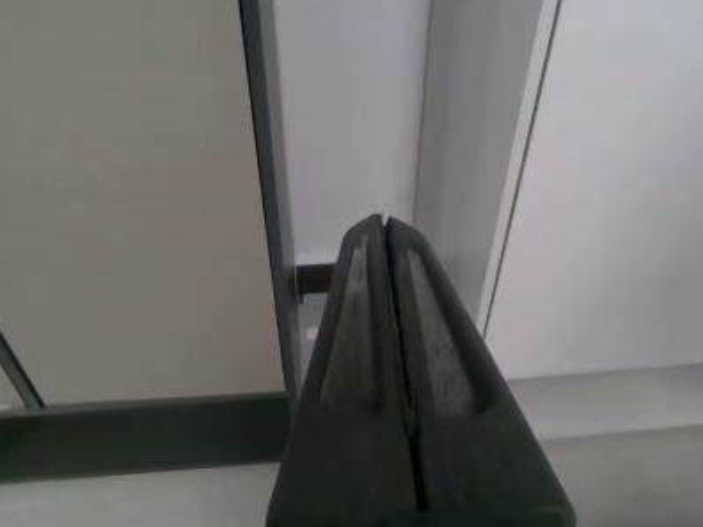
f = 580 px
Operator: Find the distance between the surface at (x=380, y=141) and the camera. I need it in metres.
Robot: Around 0.716 metres.
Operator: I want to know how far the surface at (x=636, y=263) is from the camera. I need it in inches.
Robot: Approximately 20.1 inches.
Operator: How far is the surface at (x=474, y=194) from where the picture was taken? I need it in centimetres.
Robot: Its depth is about 50.9 centimetres.
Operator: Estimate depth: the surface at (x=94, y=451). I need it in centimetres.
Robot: Somewhere near 64.1 centimetres.
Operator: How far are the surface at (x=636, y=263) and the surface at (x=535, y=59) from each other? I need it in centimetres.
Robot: Just about 22.9 centimetres.
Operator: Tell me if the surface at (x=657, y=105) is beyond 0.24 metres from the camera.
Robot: yes
